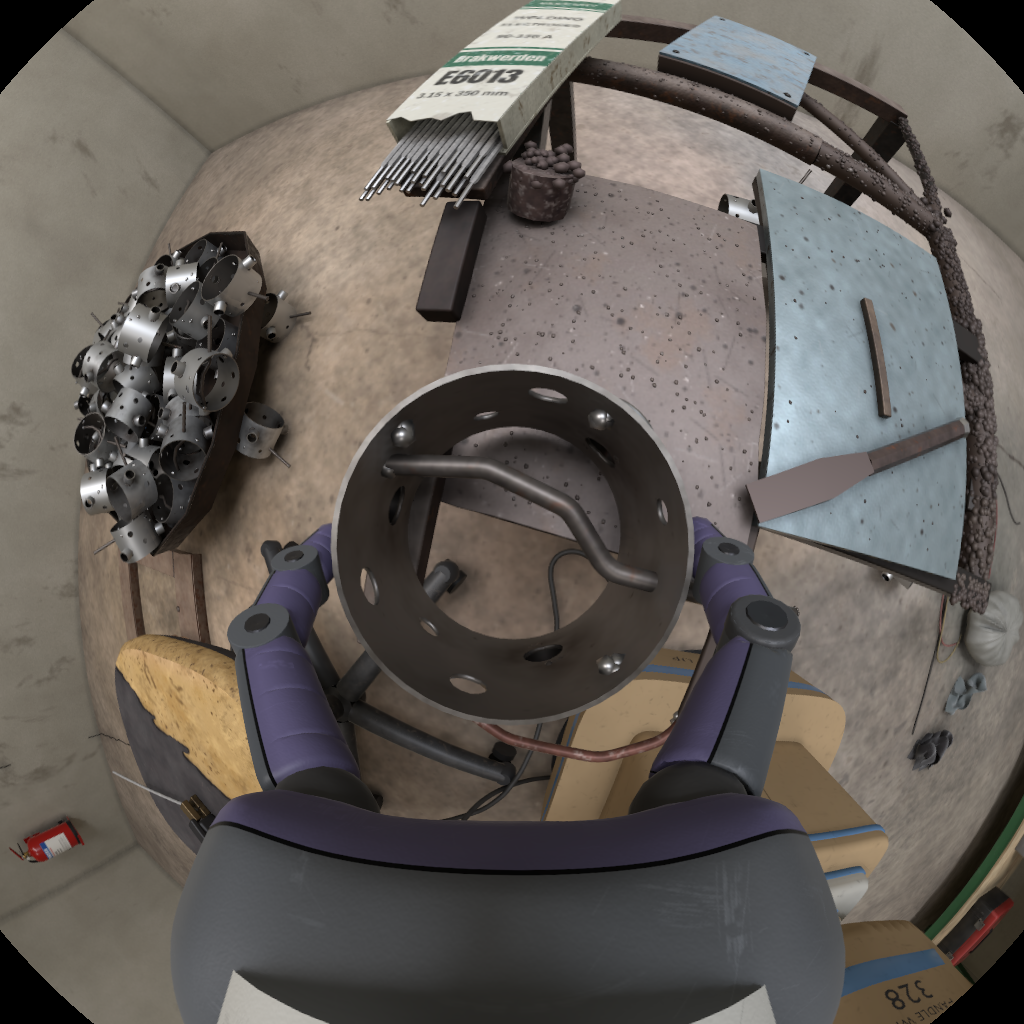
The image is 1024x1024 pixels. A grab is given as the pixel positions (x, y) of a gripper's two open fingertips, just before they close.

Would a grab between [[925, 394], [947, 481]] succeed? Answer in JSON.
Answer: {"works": false, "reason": "off_balance"}

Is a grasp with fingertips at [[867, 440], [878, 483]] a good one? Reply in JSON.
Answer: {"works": true}

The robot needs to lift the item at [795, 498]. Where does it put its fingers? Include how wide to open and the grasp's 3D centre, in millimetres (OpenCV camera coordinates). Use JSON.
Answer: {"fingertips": [[870, 430], [886, 487]], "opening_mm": 36, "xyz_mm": [221, -32, 166]}

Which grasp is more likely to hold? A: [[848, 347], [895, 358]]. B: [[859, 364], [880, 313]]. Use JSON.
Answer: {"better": "A", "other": "slips"}

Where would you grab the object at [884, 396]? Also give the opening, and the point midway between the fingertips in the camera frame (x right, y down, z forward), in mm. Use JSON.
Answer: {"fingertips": [[858, 352], [889, 362]], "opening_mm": 30, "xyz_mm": [234, -100, 168]}

